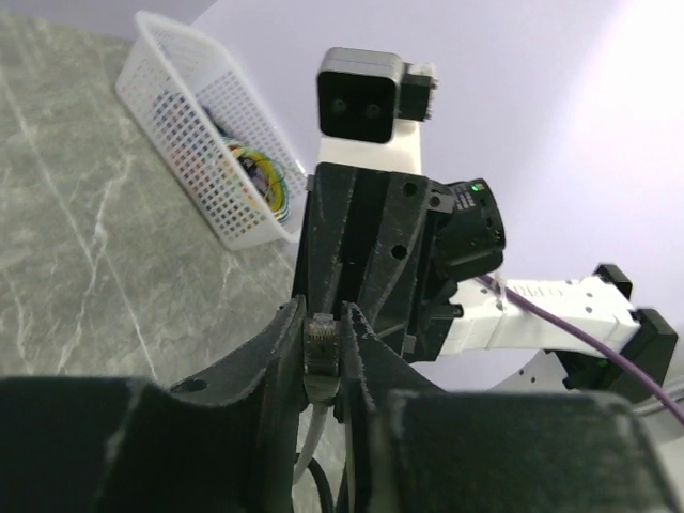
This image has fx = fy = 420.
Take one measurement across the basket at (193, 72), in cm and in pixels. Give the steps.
Physical size ≈ 32.1 cm
Edge pixels: (136, 21), (290, 241)
Size in the image = sqrt((290 - 136)^2 + (241 - 21)^2) = 269 px
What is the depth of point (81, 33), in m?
0.56
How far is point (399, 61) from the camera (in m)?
0.21
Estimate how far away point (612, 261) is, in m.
0.72
